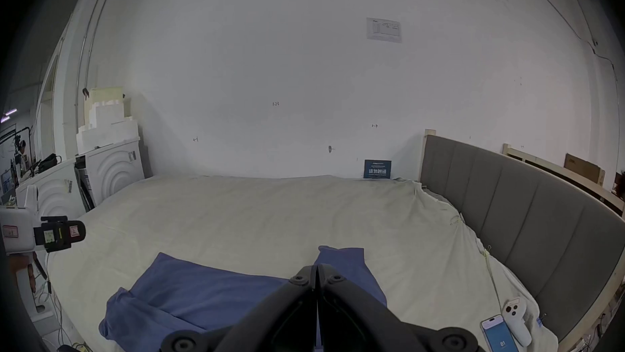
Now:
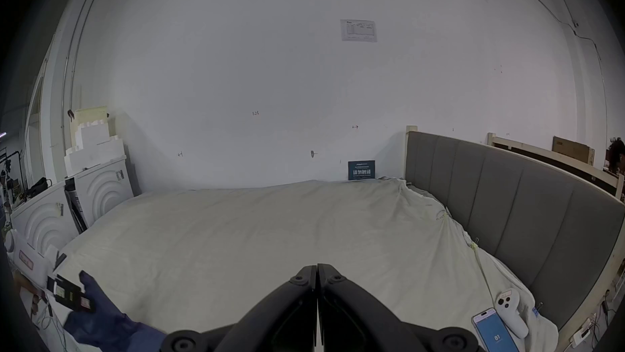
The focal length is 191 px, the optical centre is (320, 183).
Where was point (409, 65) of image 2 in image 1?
[431, 68]
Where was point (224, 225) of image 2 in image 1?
[238, 213]
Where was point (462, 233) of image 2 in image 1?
[475, 240]
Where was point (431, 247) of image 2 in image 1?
[444, 251]
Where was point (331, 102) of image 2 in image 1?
[352, 99]
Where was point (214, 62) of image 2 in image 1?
[236, 49]
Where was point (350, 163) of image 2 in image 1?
[367, 161]
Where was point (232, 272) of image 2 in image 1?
[246, 261]
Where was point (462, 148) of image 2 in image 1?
[480, 156]
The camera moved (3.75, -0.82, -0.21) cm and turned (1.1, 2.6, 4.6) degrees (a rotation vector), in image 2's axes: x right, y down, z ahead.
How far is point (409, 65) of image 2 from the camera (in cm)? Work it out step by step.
Match in image 1: (431, 68)
Lens distortion: too large to triangulate
Depth by eye ~ 100.0 cm
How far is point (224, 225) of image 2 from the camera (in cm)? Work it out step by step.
Match in image 1: (238, 213)
Lens distortion: too large to triangulate
Depth by eye ~ 70.1 cm
